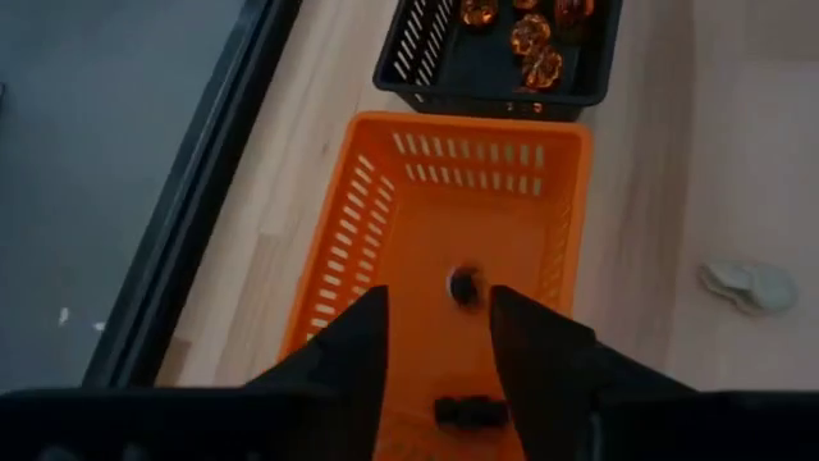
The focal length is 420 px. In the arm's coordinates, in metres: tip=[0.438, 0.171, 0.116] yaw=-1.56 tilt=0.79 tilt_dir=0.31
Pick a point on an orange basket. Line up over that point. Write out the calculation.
Orange basket: at (456, 191)
Spot straight below the gripper: (498, 355)
Gap right in the image ≈ -0.015 m
Gap up in the image ≈ 0.091 m
Image right, in the arm's axes = (cos(yaw), sin(yaw)) = (cos(-1.56), sin(-1.56)) = (0.011, -1.000)
Image up, in the arm's axes = (-sin(yaw), cos(yaw)) = (1.000, 0.011)
Move = gap right · image right + gap up · image up = -0.015 · (0.011, -1.000) + 0.091 · (1.000, 0.011) = (0.091, 0.016) m
Goal = tip + move = (0.438, 0.171) + (0.091, 0.016) = (0.529, 0.187) m
Distance to move = √(0.091² + 0.016²) = 0.092 m
Already lined up (within 0.02 m)? 0.092 ≥ 0.02, so no
